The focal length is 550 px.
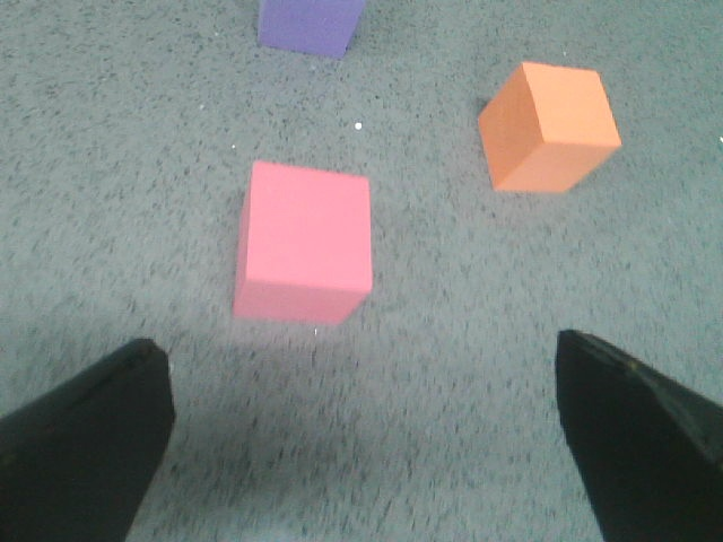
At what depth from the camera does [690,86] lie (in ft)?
1.667

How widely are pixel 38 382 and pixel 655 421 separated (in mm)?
266

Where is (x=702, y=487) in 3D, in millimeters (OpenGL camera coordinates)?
(40, -29, -66)

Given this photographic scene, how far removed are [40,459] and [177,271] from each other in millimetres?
242

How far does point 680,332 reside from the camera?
38.5 centimetres

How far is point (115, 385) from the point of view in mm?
80

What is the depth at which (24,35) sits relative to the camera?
0.330 meters

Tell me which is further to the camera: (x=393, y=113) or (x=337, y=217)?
(x=393, y=113)

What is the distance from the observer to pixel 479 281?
0.356 metres

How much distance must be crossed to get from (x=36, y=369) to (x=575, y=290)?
1.043 ft

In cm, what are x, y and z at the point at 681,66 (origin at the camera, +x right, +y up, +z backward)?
(29.6, 16.7, -51.8)

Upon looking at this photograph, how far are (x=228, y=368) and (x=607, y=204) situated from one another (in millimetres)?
298

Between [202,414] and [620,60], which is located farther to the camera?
[620,60]

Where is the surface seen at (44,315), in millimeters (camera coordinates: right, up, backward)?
(-154, -34, -270)

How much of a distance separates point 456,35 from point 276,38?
15.4cm

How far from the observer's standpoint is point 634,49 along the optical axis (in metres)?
0.507

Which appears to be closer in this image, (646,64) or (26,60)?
(26,60)

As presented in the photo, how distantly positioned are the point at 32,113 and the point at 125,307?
0.413ft

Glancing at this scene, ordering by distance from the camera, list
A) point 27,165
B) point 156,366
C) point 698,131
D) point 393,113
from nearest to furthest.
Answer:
point 156,366
point 27,165
point 393,113
point 698,131

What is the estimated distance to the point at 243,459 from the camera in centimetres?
27.1

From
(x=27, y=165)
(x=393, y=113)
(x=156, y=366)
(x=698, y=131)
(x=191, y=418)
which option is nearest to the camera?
(x=156, y=366)

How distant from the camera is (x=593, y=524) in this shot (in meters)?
0.311

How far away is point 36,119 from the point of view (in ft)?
1.019
